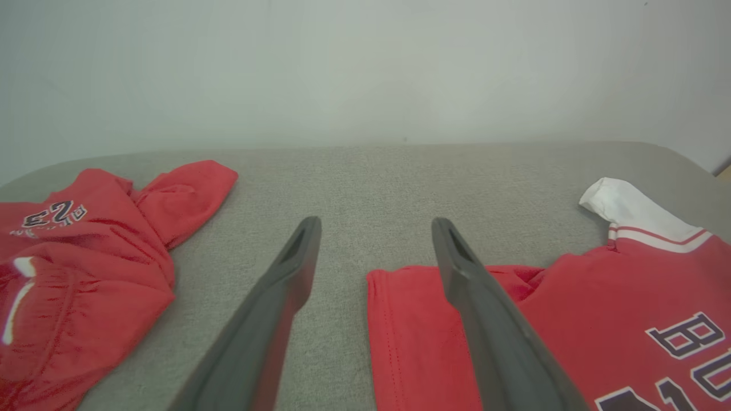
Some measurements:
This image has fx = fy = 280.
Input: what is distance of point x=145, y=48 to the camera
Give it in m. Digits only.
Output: 0.372
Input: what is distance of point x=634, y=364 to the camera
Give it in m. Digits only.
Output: 0.193
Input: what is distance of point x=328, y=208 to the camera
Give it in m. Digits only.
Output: 0.271
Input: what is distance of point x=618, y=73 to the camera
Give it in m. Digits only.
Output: 0.563
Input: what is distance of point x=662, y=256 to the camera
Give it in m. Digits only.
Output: 0.256
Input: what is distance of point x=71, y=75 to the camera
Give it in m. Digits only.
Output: 0.370
